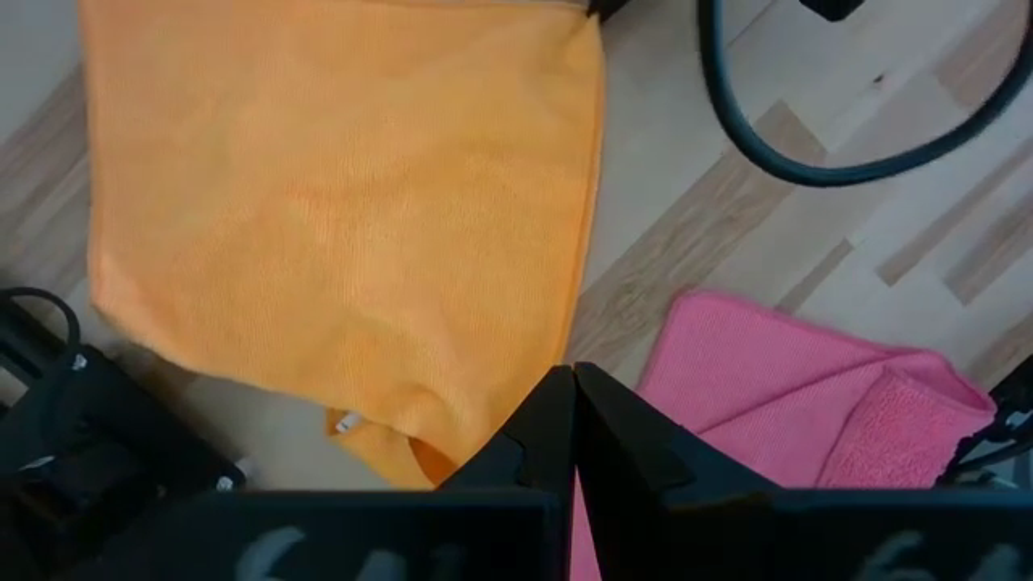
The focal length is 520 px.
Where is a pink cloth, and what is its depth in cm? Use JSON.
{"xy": [841, 412], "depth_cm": 32.4}
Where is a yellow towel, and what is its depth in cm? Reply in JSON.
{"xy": [346, 142], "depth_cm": 29.4}
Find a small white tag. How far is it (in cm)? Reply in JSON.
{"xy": [352, 418], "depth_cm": 31.9}
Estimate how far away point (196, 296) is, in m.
0.294
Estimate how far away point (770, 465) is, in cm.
32.6
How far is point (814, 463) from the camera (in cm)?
32.8
